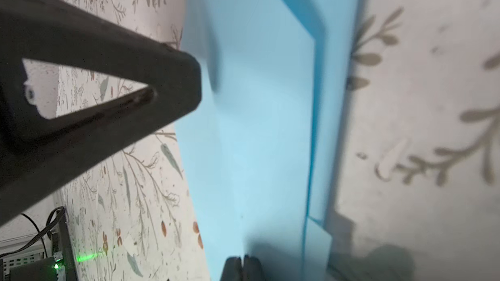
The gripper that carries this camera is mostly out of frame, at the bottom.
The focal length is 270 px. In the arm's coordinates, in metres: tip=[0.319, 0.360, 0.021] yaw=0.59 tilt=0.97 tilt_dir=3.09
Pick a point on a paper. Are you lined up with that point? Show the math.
Paper: pixel (262, 114)
Going straight down, the gripper lands at: (255, 267)
Gap right in the picture ≈ 0.009 m
Gap up in the picture ≈ 0.052 m
Picture right, in the arm's axes = (cos(yaw), sin(yaw)) = (cos(0.59), sin(0.59)) = (0.831, 0.556)
Picture up, in the arm's axes = (-sin(yaw), cos(yaw)) = (-0.556, 0.831)
Move = gap right × picture right + gap up × picture up = 0.009 × (0.831, 0.556) + 0.052 × (-0.556, 0.831) = (-0.021, 0.048) m
Goal = tip + move = (0.319, 0.360) + (-0.021, 0.048) = (0.298, 0.408) m
Distance to move = √((-0.021)² + 0.048²) = 0.052 m
Lined up (within 0.02 m)? 0.052 ≥ 0.02, so no
